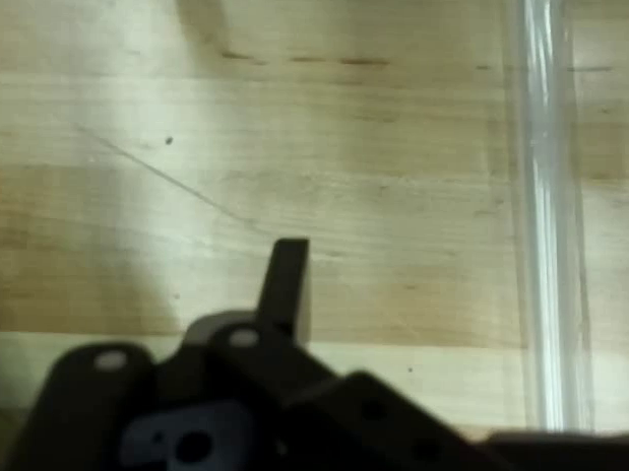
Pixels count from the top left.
What is the distance between point x=526, y=394 and point x=464, y=152, measured point to point, in inches? Number only.
3

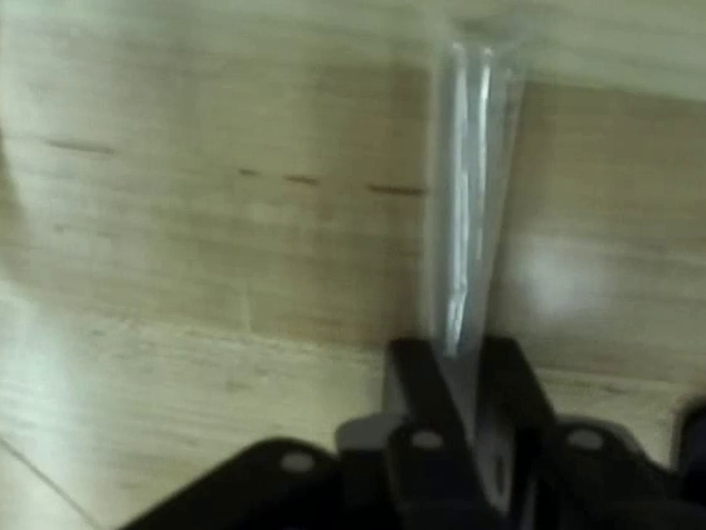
What is the distance between point x=403, y=504 and point x=409, y=237, measured point to point, in inches? Number only.
3

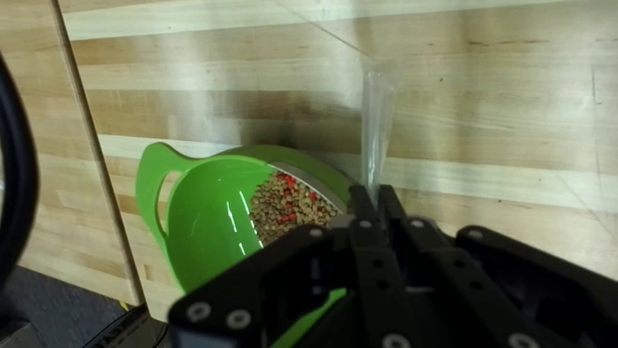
What is the distance between point x=75, y=220 and point x=308, y=88, measured point to point, in inches? Number only.
17

